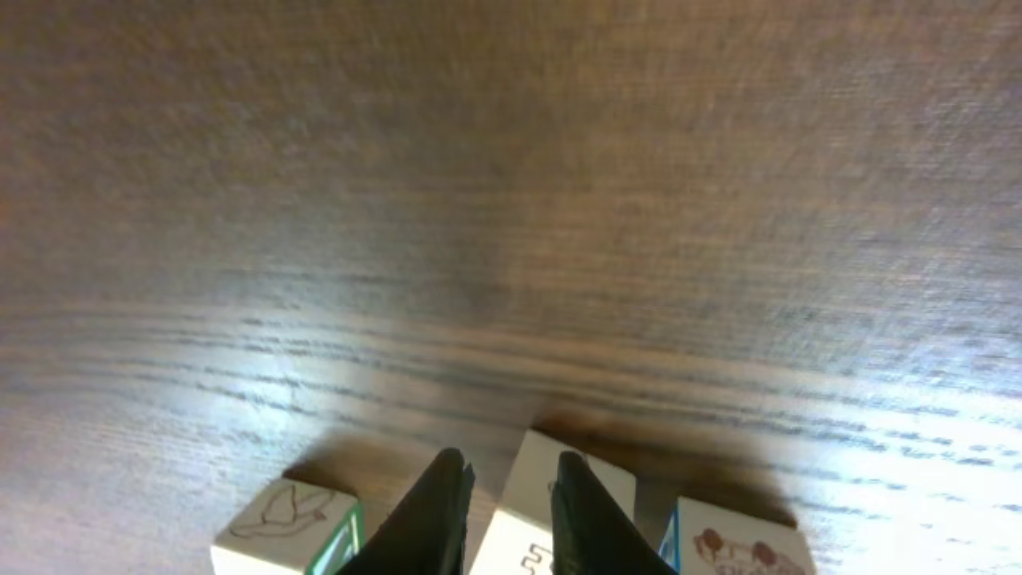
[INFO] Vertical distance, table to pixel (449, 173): 0.00 meters
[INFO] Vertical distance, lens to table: 0.11 meters
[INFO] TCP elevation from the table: 0.04 meters
